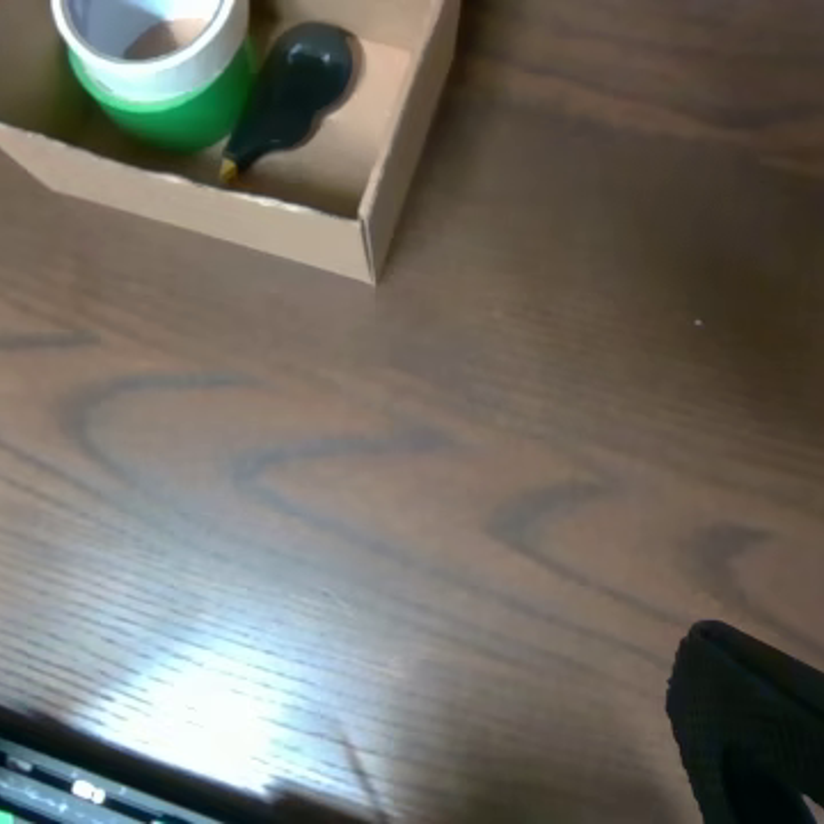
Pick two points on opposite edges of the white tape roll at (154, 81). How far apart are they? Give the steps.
Physical size: about 6.9 cm
Edge pixels: (74, 51), (236, 51)
Apparent size = 236 - 74 = 162 px
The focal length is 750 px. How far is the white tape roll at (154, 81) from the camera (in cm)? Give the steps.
Distance = focal length * physical size / apparent size = 750 * 6.9 / 162 = 31.9 cm
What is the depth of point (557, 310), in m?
0.38
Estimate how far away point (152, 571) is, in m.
0.39
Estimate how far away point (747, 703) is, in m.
0.08
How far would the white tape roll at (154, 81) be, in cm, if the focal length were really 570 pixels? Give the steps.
Distance = focal length * physical size / apparent size = 570 * 6.9 / 162 = 24.3 cm
